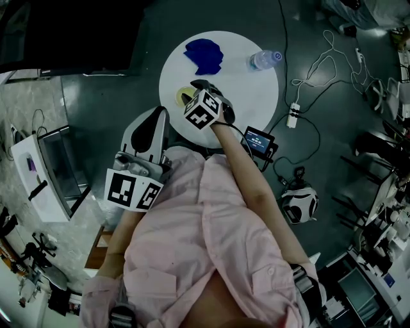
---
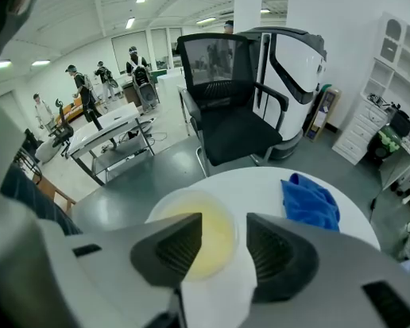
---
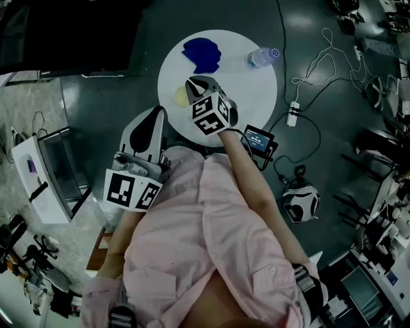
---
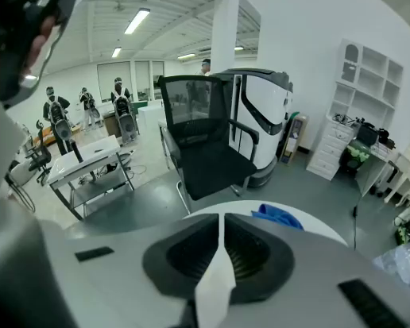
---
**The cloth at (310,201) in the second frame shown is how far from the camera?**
In camera coordinates, the cloth at (310,201) in the second frame shown has a depth of 5.5 in.

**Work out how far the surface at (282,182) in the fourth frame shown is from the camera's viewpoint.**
From the look of it, the surface at (282,182) in the fourth frame shown is 46.3 in from the camera.

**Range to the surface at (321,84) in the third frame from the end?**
The depth of the surface at (321,84) in the third frame from the end is 35.7 in.

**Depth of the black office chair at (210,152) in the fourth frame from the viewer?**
The black office chair at (210,152) in the fourth frame sits 35.1 in from the camera.

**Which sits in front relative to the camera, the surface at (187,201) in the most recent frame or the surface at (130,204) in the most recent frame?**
From the camera's viewpoint, the closer of the surface at (187,201) in the most recent frame and the surface at (130,204) in the most recent frame is the surface at (187,201) in the most recent frame.

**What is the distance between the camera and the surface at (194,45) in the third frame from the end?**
From the look of it, the surface at (194,45) in the third frame from the end is 20.5 in from the camera.

